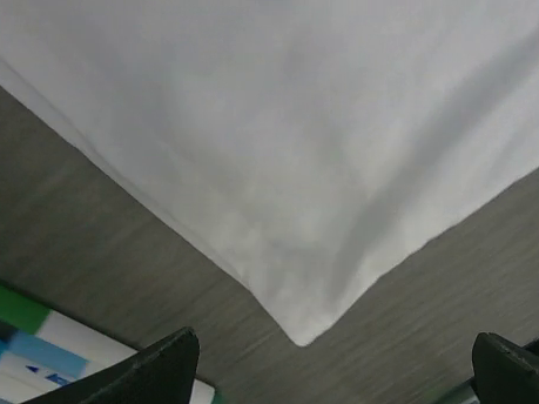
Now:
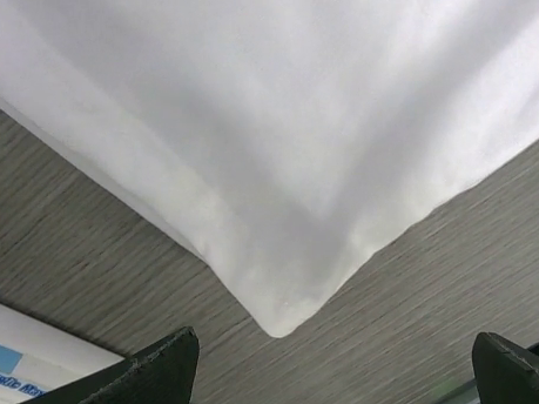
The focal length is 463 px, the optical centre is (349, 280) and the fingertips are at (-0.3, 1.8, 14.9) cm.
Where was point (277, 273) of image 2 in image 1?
[302, 292]
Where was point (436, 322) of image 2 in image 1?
[428, 334]
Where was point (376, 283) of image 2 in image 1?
[379, 302]
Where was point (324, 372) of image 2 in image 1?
[334, 378]
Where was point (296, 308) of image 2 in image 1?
[317, 321]
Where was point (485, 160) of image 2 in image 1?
[466, 204]
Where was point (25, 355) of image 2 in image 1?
[90, 362]
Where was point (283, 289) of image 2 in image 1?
[307, 305]
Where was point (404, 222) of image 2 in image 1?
[403, 252]
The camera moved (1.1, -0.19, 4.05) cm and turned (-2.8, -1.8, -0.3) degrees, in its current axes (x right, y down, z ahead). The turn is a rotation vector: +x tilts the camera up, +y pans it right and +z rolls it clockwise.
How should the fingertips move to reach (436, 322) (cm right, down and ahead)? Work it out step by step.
Same point in image 1: (428, 334)
Lens distortion: small
With the camera's turn undone = (428, 334) rotated by (2.8, 1.8, 0.3) degrees = (442, 312)
Parallax in y = 312 − 322 = -10 px
Pixels from centre = 312 − 280 = 32 px
Depth = (focal length × move down − pixels from centre × move ahead) / parallax = (463 × (-0.19) − 32 × 4.05) / (-10) = (-87.97 − 129.6) / (-10) = -217.57 / (-10) = 21.8 cm
Right of the camera = (x − centre x) × depth / focal length = (436 − 349) × 21.8 / 463 = 4.1 cm
Down from the camera = (y − centre y) × depth / focal length = (322 − 280) × 21.8 / 463 = 2.0 cm
Offset = (right, down, depth) − fingertips = (4.1, 2.0, 21.8) − (-0.3, 1.8, 14.9) = (4.4, 0.2, 6.9) cm
Is that point where the fingertips would close? no
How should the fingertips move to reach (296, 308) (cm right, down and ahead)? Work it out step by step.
Same point in image 1: (317, 321)
Lens distortion: small
With the camera's turn undone = (317, 321) rotated by (2.8, 1.8, 0.3) degrees = (332, 298)
Parallax in x = 332 − 296 = 36 px
Pixels from centre = 332 − 349 = -17 px
Depth = (focal length × move right − pixels from centre × move ahead) / parallax = (463 × 1.1 − (-17) × 4.05) / 36 = (509.3 − (-68.85)) / 36 = 578.15 / 36 = 16.1 cm
Right of the camera = (x − centre x) × depth / focal length = (296 − 349) × 16.1 / 463 = -1.8 cm
Down from the camera = (y − centre y) × depth / focal length = (308 − 280) × 16.1 / 463 = 1.0 cm
Offset = (right, down, depth) − fingertips = (-1.8, 1.0, 16.1) − (-0.3, 1.8, 14.9) = (-1.5, -0.8, 1.2) cm
Is that point where the fingertips would close? maybe
